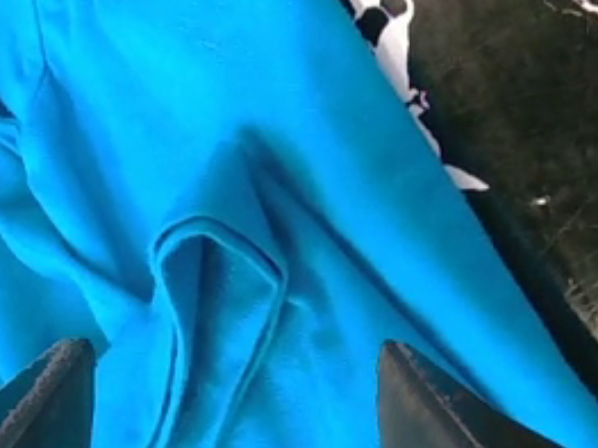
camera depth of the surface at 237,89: 19 centimetres
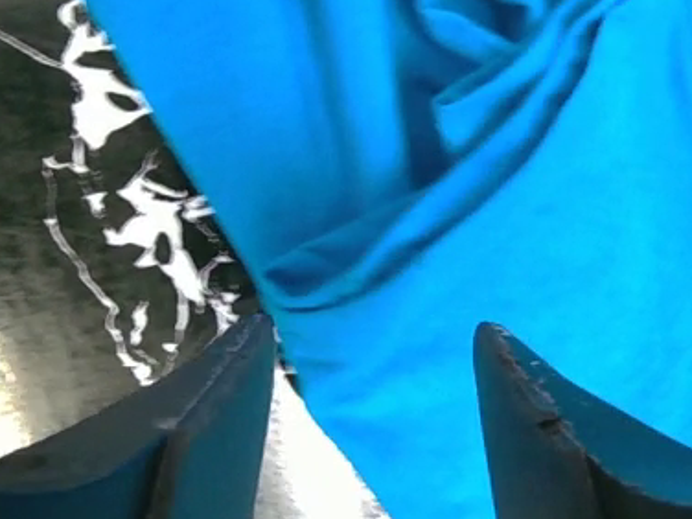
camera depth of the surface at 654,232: 21 centimetres
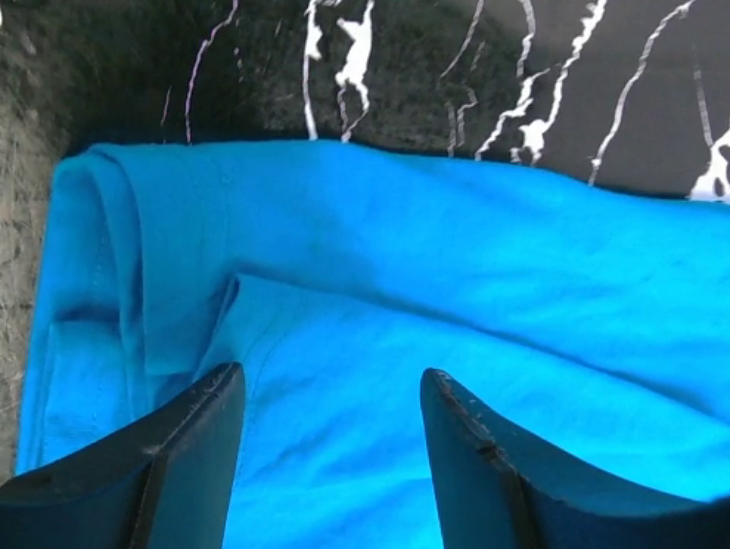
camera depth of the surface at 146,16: 13 centimetres
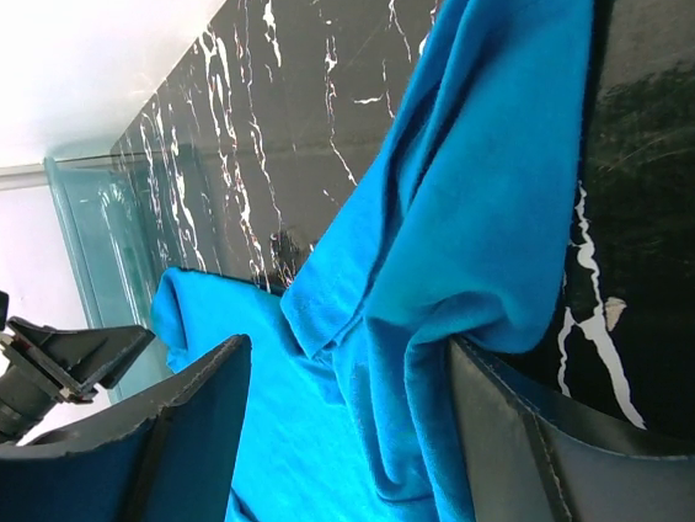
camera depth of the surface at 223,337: 39 centimetres
